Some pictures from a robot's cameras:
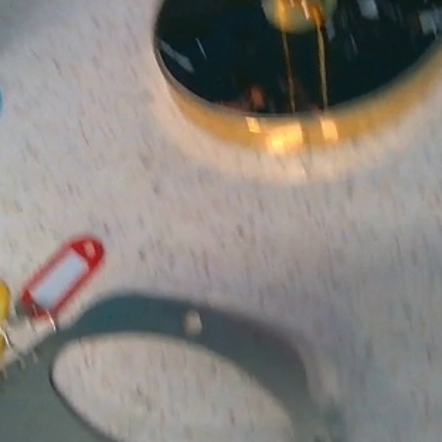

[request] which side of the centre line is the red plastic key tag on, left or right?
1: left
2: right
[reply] 1: left
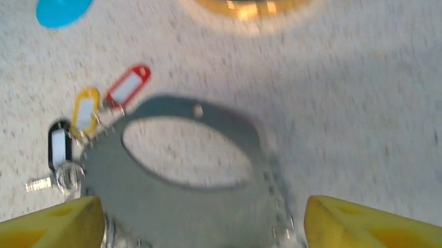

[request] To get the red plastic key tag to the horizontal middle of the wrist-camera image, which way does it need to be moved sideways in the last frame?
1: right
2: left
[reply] 1: right
